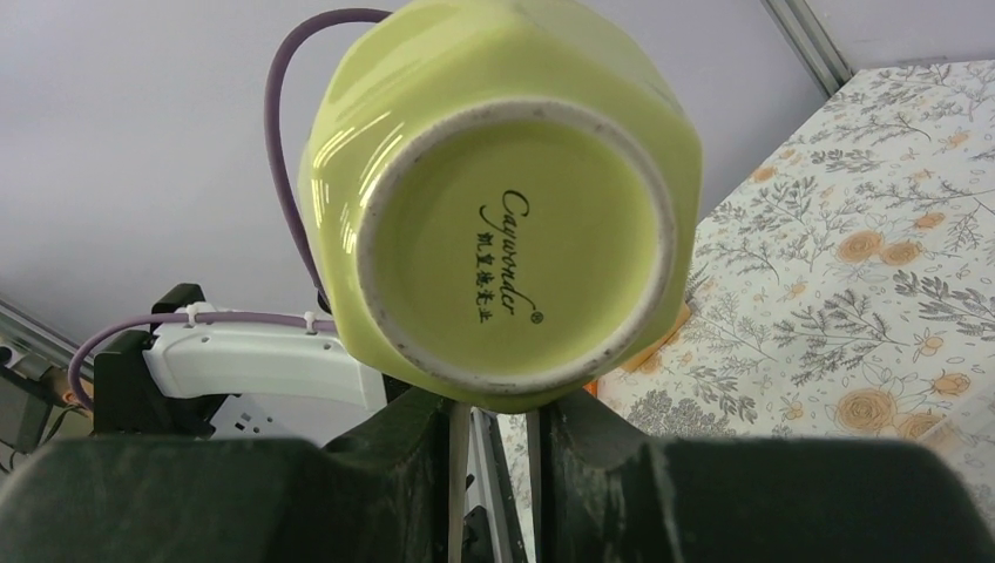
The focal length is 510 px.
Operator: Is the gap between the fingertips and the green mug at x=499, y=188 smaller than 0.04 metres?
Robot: No.
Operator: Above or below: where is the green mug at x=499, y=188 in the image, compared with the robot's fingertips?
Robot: Above.
